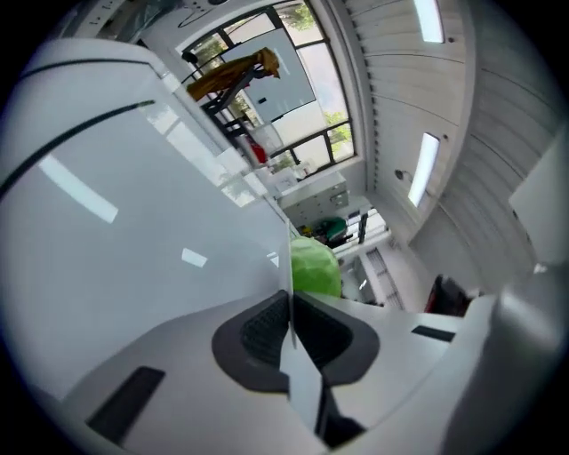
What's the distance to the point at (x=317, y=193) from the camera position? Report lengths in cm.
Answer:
287.9 cm
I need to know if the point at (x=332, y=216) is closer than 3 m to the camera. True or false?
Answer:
false
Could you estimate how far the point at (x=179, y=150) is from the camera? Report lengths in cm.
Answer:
12.3 cm
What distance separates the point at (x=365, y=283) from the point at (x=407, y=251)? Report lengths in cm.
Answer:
500.4 cm
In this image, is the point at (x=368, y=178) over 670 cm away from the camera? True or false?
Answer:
false
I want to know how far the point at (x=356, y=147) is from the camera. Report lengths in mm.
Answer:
2804 mm
